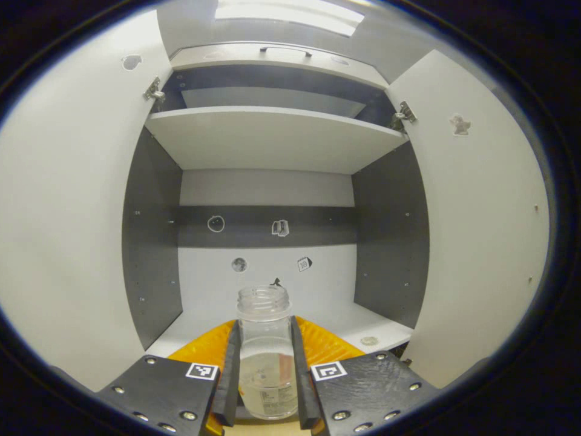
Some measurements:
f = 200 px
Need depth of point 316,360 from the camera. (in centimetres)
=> Approximately 8 cm.
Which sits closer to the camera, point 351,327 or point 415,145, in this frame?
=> Closer: point 415,145
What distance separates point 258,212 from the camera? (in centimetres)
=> Close to 49 cm.
